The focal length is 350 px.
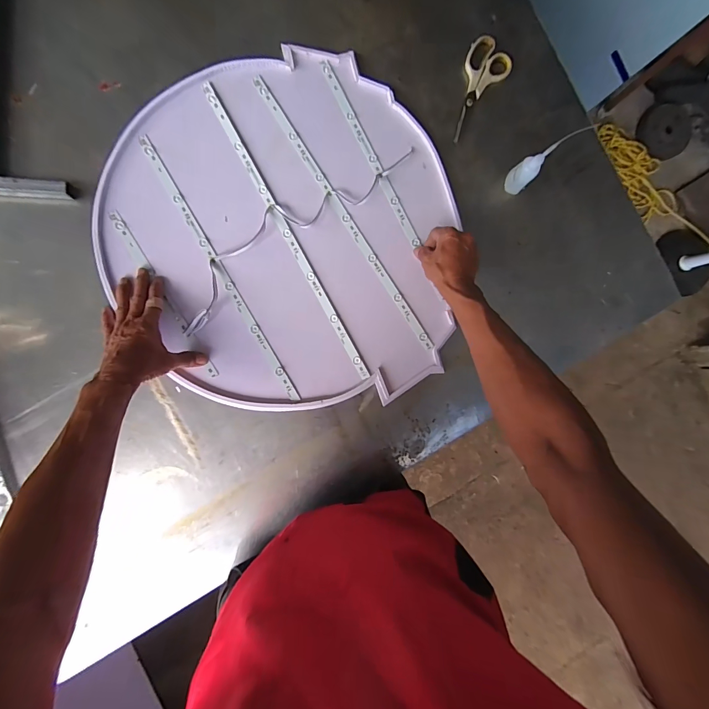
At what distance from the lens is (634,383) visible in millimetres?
1487

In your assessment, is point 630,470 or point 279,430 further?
point 630,470

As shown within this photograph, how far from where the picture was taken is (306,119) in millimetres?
558

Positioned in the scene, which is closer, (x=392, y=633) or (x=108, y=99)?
(x=392, y=633)

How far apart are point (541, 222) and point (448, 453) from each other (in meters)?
1.00

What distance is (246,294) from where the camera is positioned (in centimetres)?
55.1

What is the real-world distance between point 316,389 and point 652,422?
1.65 m

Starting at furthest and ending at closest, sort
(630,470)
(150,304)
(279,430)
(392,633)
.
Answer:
(630,470) → (279,430) → (150,304) → (392,633)

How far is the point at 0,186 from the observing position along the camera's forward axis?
492 millimetres

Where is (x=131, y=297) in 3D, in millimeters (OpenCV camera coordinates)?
(-324, -83, 509)

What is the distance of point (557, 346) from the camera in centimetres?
63.9

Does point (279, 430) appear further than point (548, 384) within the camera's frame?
Yes

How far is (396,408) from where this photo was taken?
58.8 cm

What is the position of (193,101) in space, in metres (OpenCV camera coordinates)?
(-0.248, -0.391, 0.534)

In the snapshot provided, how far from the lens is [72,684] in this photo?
1.710ft

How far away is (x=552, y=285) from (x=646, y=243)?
0.20m

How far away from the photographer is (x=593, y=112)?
1469 millimetres

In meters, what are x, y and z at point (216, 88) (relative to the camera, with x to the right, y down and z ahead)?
(-0.216, -0.414, 0.540)

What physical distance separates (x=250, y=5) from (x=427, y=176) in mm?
388

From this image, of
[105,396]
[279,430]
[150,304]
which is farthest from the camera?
[279,430]

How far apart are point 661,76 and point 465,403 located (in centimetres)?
202.8

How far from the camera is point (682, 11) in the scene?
1.04 m

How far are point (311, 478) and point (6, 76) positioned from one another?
2.425ft
